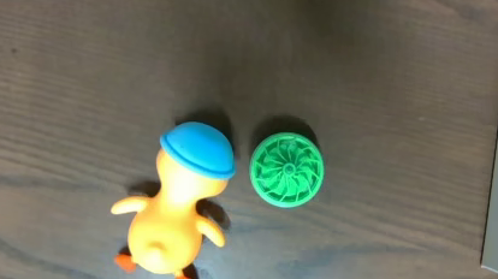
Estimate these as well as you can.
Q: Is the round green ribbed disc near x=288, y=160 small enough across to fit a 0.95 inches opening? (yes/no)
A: no
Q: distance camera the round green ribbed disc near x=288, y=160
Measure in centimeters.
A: around 26.9 centimeters
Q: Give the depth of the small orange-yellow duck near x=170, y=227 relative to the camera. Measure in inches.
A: around 10.0 inches
